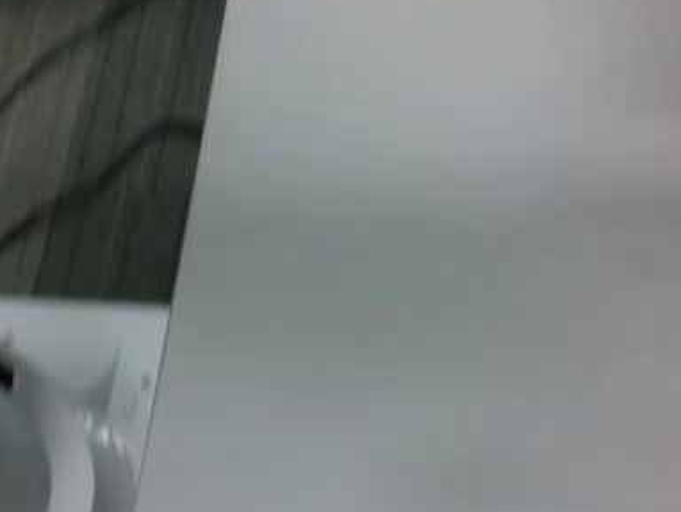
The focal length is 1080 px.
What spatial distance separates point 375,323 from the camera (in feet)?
1.085

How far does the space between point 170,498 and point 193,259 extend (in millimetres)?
79

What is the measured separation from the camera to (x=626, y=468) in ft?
0.983

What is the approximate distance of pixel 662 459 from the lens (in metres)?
0.299

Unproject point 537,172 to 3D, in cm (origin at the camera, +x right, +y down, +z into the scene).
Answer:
(6.1, -2.6, 34.4)

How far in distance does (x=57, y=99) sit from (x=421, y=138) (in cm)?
119.4

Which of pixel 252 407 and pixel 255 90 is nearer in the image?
pixel 252 407

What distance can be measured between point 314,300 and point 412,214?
1.63 inches

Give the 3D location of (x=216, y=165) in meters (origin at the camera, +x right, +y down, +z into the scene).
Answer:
(-0.042, -0.031, 0.367)

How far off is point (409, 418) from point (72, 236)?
3.624 ft

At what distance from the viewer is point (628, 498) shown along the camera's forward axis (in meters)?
0.296

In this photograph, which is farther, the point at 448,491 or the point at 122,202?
the point at 122,202

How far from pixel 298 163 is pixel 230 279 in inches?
1.83

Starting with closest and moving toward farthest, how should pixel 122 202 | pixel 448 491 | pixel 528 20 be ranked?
pixel 448 491 < pixel 528 20 < pixel 122 202

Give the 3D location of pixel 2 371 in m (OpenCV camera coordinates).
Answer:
(-0.226, 0.078, 0.710)

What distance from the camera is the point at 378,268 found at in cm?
33.9

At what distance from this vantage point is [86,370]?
969mm

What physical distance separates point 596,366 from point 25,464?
1.786ft

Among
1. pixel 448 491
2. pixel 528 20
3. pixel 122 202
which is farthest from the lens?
pixel 122 202

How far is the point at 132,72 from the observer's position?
1.464 m

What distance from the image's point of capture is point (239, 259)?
1.146 ft

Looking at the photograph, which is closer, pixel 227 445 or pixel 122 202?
pixel 227 445

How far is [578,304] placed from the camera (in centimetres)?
32.2
